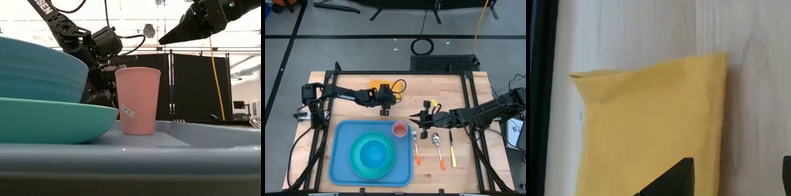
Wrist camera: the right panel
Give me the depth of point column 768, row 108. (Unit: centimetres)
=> About 12.9cm
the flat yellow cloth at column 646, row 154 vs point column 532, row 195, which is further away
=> Point column 532, row 195
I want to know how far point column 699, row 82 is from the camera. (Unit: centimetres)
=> About 14.4cm
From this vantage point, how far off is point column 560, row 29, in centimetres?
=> About 26.2cm
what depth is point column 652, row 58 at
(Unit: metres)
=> About 0.185m
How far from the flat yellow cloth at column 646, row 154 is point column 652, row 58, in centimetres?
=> About 6.3cm
